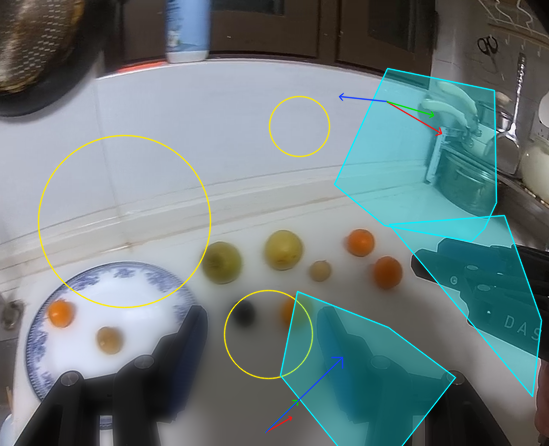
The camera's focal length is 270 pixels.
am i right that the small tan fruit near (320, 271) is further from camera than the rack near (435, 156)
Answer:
No.
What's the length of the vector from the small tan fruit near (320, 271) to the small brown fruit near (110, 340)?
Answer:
0.243 m.
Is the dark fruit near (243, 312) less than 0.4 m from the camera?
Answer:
Yes.
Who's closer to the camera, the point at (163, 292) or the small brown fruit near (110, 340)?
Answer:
The small brown fruit near (110, 340).
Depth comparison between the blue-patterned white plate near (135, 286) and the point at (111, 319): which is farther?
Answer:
The blue-patterned white plate near (135, 286).
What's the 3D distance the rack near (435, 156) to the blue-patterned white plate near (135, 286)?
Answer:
0.693 m.
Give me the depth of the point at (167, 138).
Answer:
0.320 m.
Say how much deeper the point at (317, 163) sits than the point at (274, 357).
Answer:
0.235 m.
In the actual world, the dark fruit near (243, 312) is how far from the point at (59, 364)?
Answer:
0.212 m.
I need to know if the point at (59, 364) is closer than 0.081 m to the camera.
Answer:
No.
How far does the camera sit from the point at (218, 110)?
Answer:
0.333 m.
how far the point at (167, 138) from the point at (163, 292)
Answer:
0.198 m.
